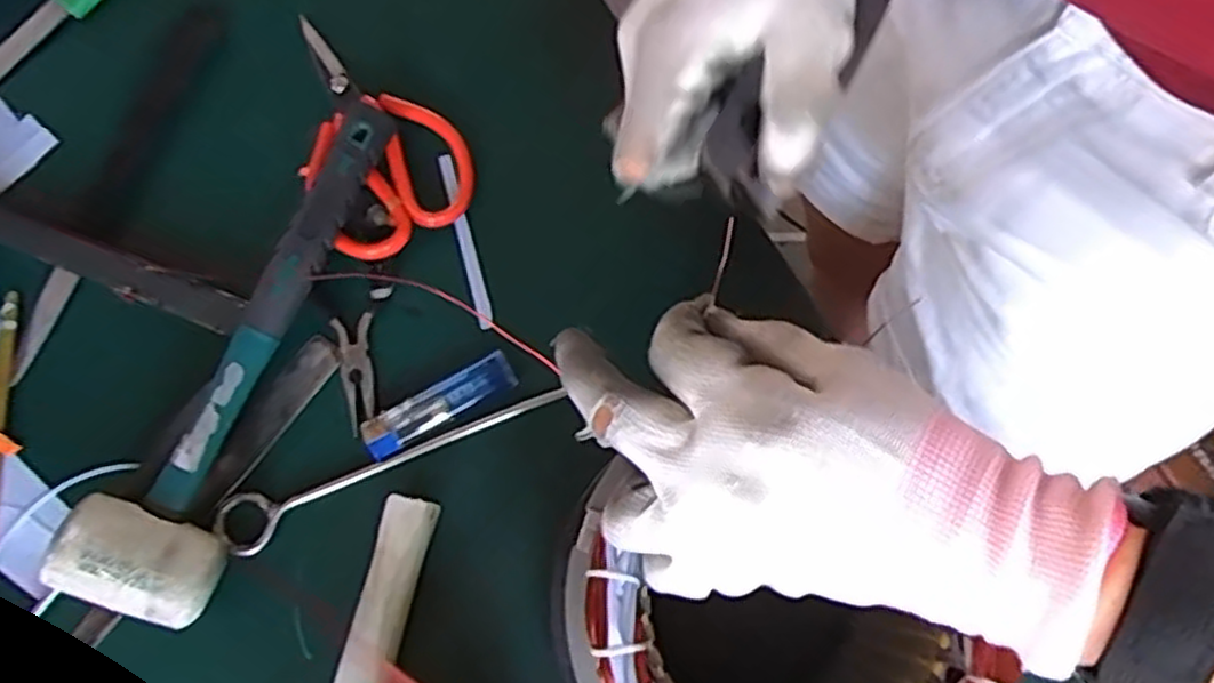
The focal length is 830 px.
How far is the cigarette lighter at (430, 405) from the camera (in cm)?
44.6
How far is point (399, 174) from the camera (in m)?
0.476
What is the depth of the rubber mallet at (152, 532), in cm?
43.2
